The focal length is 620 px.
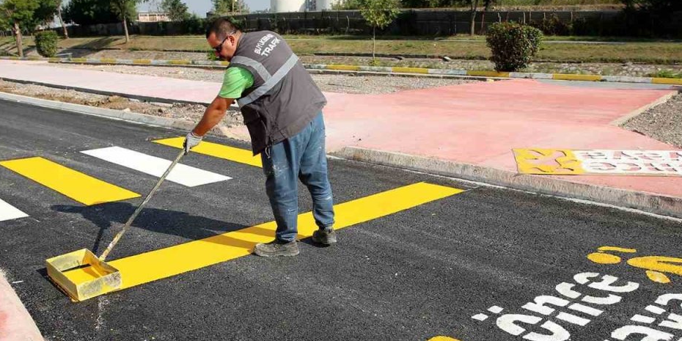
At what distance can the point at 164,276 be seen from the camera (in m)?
4.25

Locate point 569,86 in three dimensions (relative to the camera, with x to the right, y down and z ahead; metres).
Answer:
(5.98, -2.20, 16.17)

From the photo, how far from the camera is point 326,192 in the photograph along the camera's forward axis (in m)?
4.67

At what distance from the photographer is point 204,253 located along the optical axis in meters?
4.69

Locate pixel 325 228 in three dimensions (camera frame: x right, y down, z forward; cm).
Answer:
(-11, 45, 472)

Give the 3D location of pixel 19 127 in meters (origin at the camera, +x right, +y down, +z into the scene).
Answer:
(-5.53, -0.73, 10.67)

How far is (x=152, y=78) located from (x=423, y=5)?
3379 cm

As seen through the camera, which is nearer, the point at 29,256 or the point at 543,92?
the point at 29,256

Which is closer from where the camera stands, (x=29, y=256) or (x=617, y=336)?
(x=617, y=336)

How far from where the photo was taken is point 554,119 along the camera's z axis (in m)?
10.3

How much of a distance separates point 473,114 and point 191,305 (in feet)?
26.4

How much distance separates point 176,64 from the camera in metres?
27.7

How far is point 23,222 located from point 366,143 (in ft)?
14.5

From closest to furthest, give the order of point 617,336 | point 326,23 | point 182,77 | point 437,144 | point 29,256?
1. point 617,336
2. point 29,256
3. point 437,144
4. point 182,77
5. point 326,23

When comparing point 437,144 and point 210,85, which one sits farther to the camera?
point 210,85

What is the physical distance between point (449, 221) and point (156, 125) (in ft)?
23.4

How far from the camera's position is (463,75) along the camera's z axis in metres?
19.0

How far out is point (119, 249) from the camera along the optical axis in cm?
481

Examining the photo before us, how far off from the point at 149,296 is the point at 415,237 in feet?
6.84

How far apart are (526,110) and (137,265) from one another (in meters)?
8.73

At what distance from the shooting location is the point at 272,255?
14.9 ft

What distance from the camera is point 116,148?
28.8 ft

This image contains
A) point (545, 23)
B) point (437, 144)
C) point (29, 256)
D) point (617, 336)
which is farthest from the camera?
point (545, 23)
